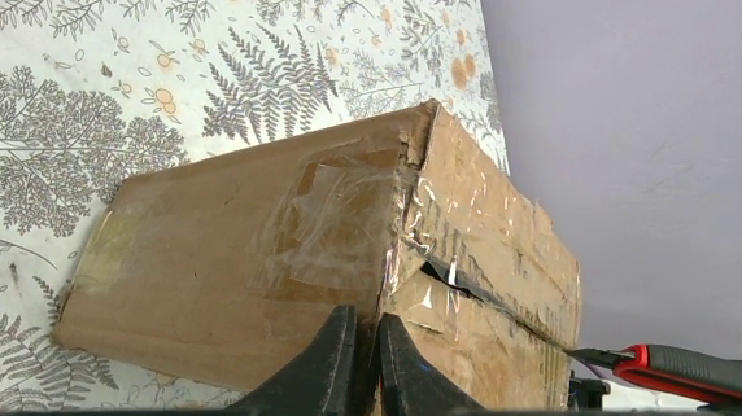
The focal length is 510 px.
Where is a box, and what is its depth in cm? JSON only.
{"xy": [219, 259], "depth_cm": 19.1}
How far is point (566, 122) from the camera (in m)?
0.74
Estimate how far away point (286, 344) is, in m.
0.15
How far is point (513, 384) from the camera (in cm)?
20.8
